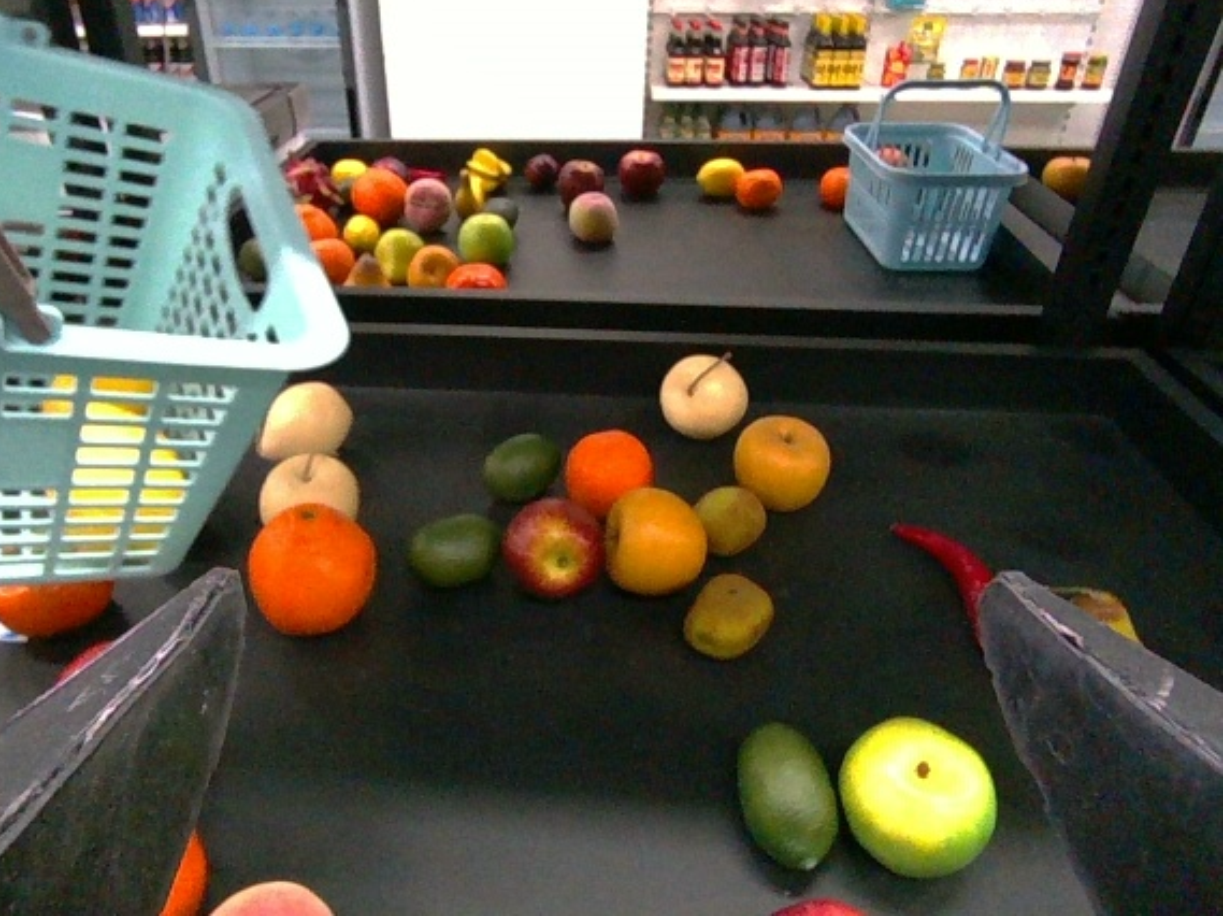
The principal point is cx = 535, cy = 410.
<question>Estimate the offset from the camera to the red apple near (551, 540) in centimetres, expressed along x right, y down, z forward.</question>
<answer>(1.2, 10.1, 66.3)</answer>
